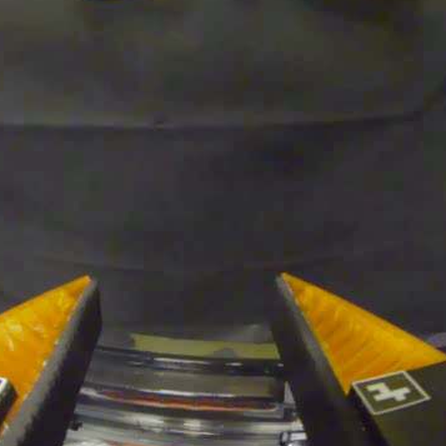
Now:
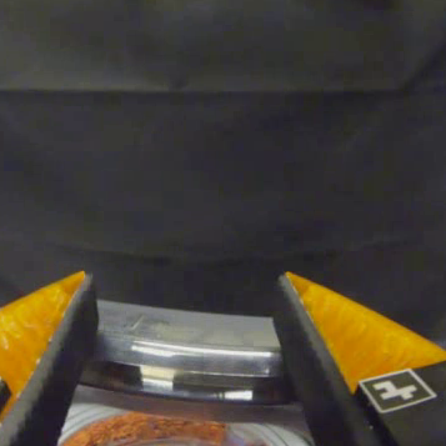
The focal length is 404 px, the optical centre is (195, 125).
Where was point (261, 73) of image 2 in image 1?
[257, 101]
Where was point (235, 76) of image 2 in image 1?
[227, 106]
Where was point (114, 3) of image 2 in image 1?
[76, 27]
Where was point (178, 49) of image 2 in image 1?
[158, 78]
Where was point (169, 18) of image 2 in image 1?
[146, 42]
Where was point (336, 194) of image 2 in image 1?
[337, 217]
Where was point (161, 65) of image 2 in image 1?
[140, 96]
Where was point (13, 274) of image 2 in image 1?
[8, 291]
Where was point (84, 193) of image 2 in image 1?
[69, 222]
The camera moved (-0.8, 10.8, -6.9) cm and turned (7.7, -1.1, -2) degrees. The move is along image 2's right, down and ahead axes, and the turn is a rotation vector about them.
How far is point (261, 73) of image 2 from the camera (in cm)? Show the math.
In image 1: (257, 101)
Lens distortion: too large to triangulate
Depth by eye ≈ 50.6 cm
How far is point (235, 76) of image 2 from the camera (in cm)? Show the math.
In image 1: (227, 106)
Lens distortion: too large to triangulate
Depth by eye ≈ 50.9 cm
